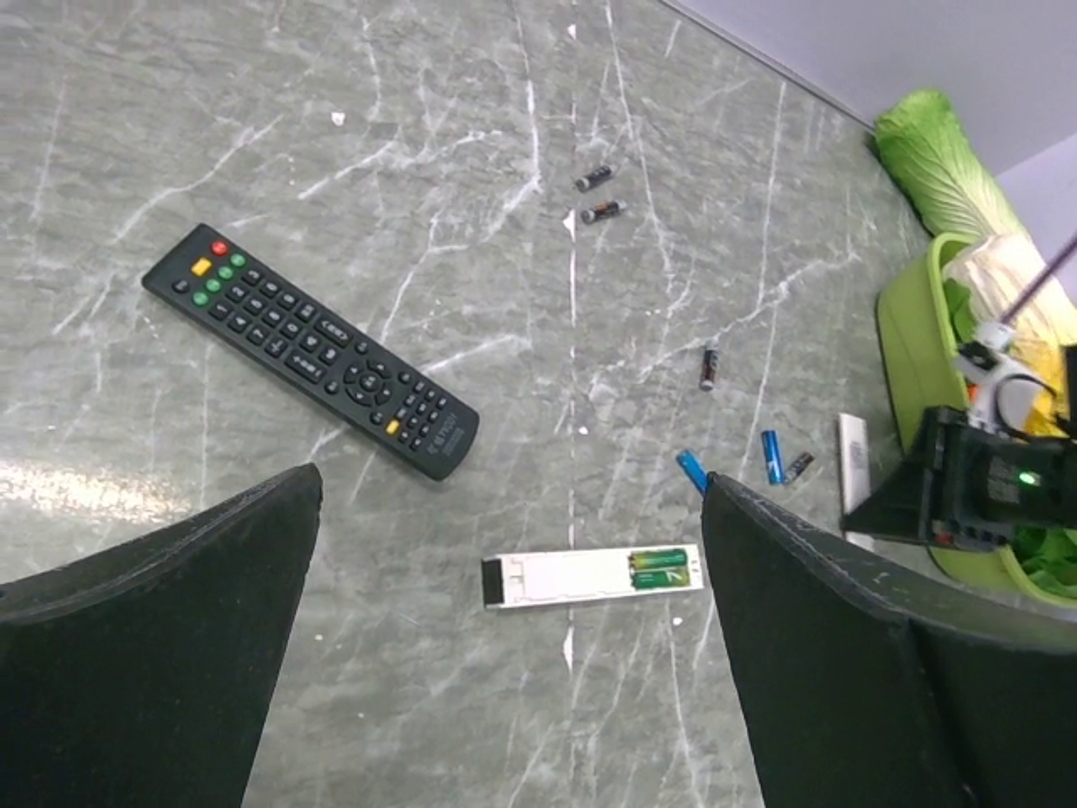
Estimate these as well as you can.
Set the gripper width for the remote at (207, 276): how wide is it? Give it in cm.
Looks like 4.5 cm.
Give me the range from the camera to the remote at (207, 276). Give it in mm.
It's 337 mm away.
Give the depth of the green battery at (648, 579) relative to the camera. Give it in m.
About 0.413 m.
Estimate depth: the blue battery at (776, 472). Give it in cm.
That's 52.3 cm.
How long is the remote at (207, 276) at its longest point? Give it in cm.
I make the remote at (207, 276) about 18.4 cm.
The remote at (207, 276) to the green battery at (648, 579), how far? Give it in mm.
Roughly 306 mm in a straight line.
